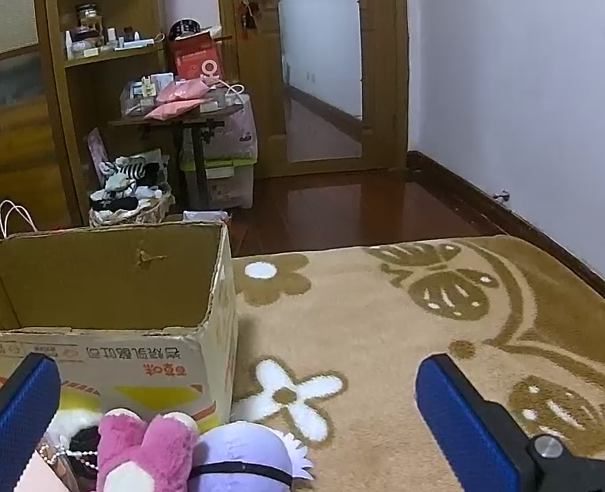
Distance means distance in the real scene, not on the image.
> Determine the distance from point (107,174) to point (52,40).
51.1 cm
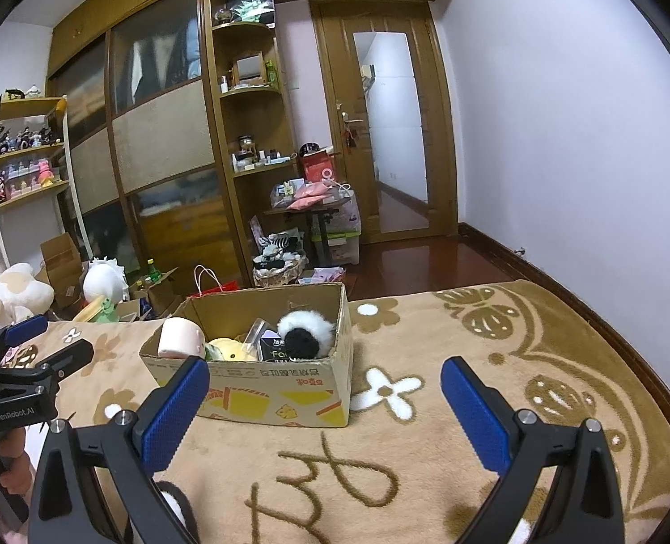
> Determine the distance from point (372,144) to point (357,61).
64.9 cm
